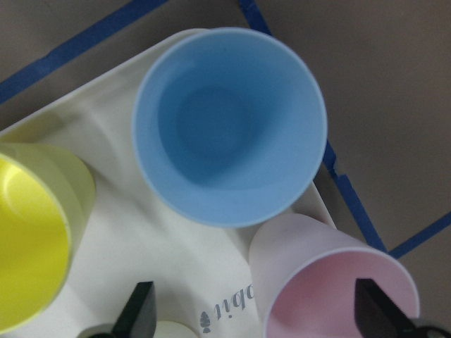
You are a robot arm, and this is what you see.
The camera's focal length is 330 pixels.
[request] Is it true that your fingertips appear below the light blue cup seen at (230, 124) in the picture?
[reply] Yes
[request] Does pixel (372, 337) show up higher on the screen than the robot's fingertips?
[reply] No
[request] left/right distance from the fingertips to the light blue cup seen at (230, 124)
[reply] 0.4 in to the left
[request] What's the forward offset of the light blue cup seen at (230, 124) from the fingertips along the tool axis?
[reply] Around 1.9 in
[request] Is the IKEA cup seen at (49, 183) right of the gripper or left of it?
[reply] Left
